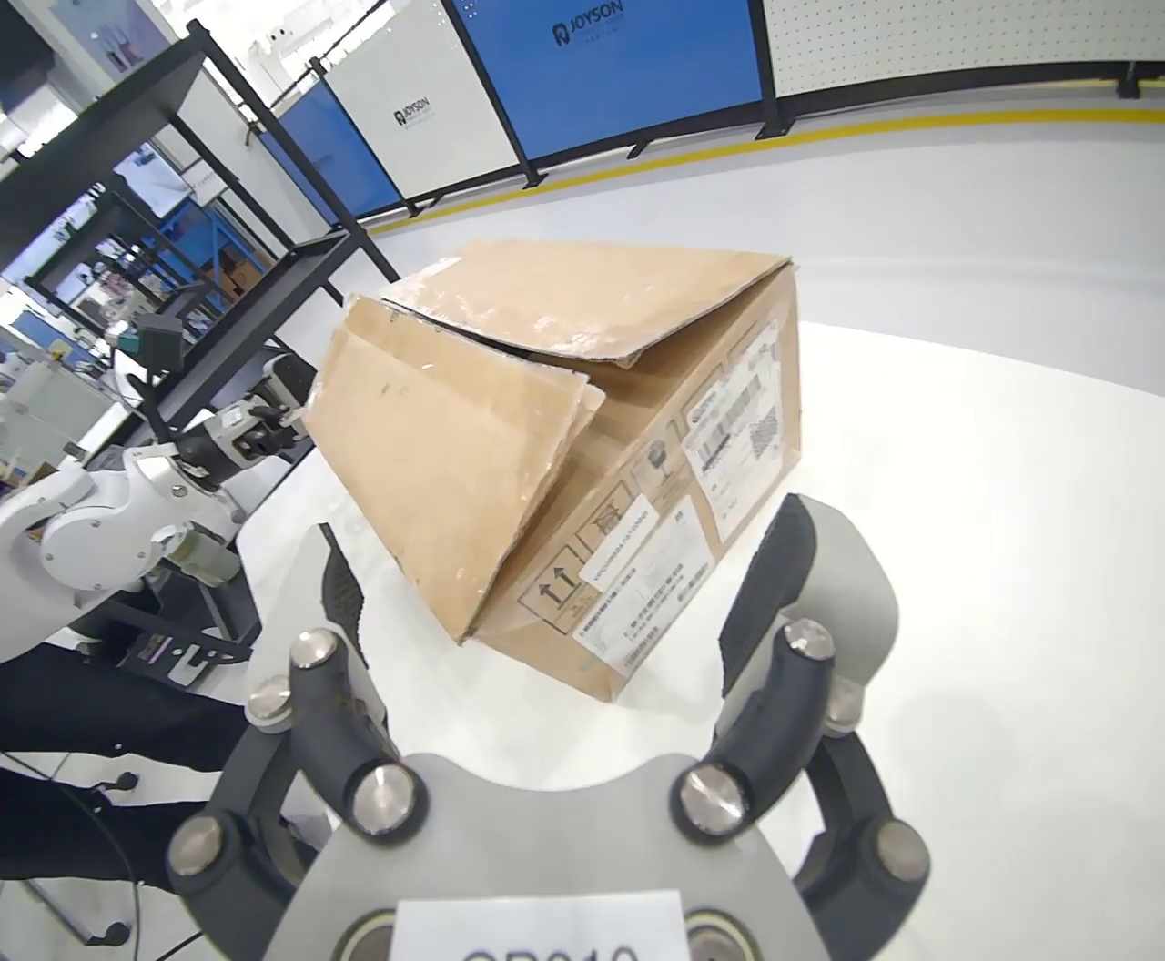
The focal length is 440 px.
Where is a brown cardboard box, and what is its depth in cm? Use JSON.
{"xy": [556, 455], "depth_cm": 17.2}
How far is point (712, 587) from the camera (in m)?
0.32
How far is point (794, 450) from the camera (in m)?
0.32
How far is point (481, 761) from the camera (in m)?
0.32
